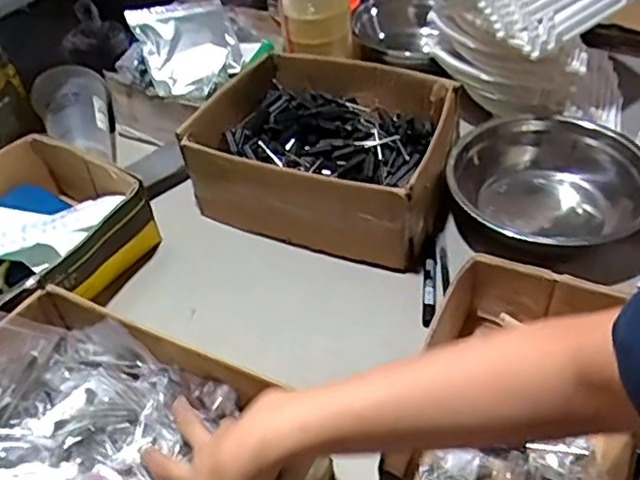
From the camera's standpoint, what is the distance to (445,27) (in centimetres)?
97.3

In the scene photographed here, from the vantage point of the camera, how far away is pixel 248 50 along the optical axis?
39.49 inches

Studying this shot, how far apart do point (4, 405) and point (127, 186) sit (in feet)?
0.982

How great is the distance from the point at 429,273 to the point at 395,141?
0.233 meters

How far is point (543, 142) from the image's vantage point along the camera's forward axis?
34.53 inches

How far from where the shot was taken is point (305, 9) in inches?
39.14

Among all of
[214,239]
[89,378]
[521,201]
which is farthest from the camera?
[521,201]

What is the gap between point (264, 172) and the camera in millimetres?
738

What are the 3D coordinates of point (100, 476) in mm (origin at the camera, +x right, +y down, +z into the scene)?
(-198, 213, 558)

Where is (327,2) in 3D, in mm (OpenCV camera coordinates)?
(12, -374, 973)

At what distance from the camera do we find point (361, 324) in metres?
0.719

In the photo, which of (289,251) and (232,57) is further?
(232,57)

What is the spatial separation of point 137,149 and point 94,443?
0.558m

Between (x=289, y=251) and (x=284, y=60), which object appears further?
(x=284, y=60)

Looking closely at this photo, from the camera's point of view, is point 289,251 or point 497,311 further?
point 289,251

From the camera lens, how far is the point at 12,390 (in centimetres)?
59.1

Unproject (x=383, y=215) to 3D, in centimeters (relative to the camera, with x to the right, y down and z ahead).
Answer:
(7.4, -2.9, 72.2)

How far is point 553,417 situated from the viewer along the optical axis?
0.385m

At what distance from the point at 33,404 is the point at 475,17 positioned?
741mm

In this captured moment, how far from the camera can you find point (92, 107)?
3.118 ft

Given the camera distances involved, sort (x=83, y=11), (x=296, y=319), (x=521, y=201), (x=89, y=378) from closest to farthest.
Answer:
1. (x=89, y=378)
2. (x=296, y=319)
3. (x=521, y=201)
4. (x=83, y=11)

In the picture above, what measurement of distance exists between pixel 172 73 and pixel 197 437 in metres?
0.630

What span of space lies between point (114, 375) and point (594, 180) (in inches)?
25.66
